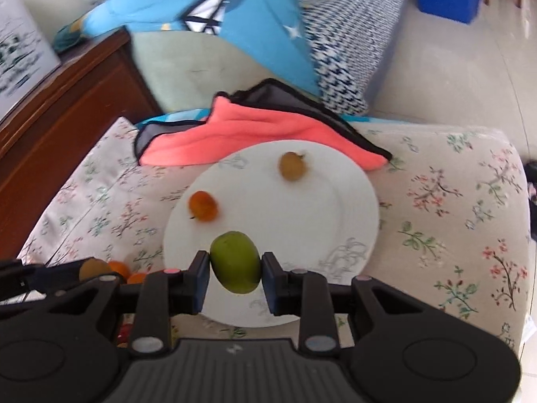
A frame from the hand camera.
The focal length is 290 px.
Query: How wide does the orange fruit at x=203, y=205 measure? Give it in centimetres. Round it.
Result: Around 3cm, I'd say.
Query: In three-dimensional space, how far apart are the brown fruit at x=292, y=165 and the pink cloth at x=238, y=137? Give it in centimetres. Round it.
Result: About 10cm apart.
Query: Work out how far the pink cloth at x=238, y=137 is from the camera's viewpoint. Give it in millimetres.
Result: About 355mm.
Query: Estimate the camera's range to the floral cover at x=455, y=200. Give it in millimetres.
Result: Approximately 215mm.
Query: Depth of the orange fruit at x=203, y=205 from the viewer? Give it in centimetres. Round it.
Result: It's about 29cm away.
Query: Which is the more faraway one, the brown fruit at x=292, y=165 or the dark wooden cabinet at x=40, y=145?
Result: The dark wooden cabinet is more distant.
